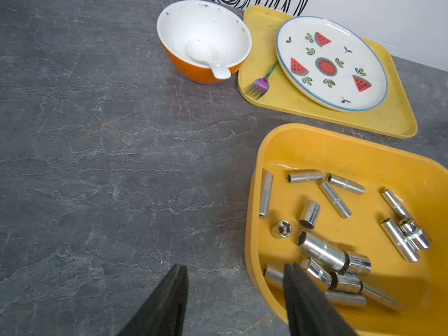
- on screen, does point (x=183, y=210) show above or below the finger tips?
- above
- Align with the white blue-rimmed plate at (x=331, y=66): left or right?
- right
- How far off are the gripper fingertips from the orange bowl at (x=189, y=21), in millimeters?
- 300 mm
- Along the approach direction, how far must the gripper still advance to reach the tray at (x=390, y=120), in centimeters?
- 26.8 cm
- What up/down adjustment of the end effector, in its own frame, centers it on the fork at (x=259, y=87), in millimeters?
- up by 41 mm
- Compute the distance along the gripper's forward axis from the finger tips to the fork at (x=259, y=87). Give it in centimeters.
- 25.1 cm
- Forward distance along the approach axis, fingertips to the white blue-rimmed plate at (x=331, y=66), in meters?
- 0.322 m
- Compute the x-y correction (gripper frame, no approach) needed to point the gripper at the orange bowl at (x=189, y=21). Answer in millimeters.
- left by 62 mm; up by 121 mm
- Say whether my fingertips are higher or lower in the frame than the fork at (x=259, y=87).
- lower
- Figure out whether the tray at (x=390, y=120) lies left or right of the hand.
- right
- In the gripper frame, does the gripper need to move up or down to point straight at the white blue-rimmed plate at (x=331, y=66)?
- up
